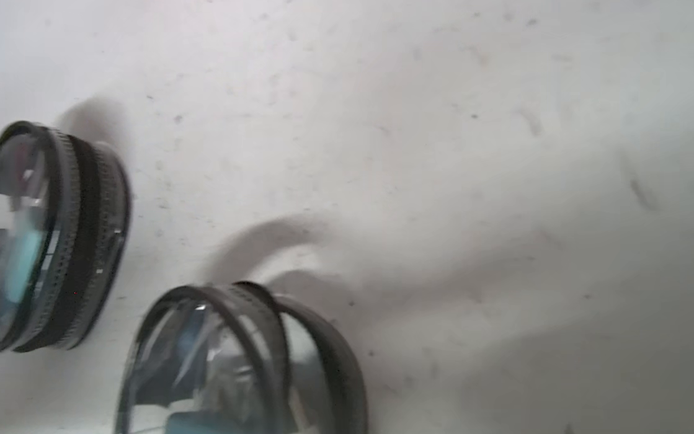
### what is distance of the surface at (41, 35) to the camera
(Unit: cm) Return JSON.
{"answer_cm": 24}

### how far is it the surface at (641, 55) to the surface at (386, 297)
(Unit: cm) Return JSON.
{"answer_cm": 9}

### Nearer to camera: the surface at (3, 67), or the surface at (90, 275)? Return JSON.
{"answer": "surface at (90, 275)"}

